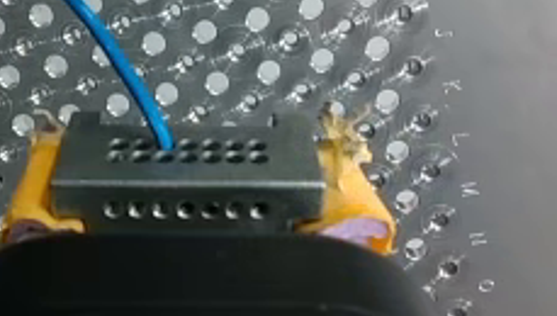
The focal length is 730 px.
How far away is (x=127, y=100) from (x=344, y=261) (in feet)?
0.682

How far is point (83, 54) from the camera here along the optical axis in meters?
0.274

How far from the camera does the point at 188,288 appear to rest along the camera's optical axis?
80 mm

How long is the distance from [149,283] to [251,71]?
0.201 m

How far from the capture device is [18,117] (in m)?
0.282

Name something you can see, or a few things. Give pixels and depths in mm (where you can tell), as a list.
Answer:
- grey connector [159, 173]: 115 mm
- blue cable [86, 18]

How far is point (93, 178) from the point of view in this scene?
0.372 ft

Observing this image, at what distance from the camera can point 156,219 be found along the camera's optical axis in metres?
0.116

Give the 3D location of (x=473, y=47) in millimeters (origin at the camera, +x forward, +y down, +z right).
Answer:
(273, -40, 70)

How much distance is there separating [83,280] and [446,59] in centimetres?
21.6

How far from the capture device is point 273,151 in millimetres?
123

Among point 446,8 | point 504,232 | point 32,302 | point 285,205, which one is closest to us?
point 32,302

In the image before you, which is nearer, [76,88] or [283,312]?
[283,312]

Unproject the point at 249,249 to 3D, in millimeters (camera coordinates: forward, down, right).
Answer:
(85, 11, -3)

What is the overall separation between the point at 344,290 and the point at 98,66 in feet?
0.701

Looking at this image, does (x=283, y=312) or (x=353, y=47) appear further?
(x=353, y=47)

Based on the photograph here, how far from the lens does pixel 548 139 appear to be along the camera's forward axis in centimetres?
28.3

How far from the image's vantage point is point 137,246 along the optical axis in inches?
3.30
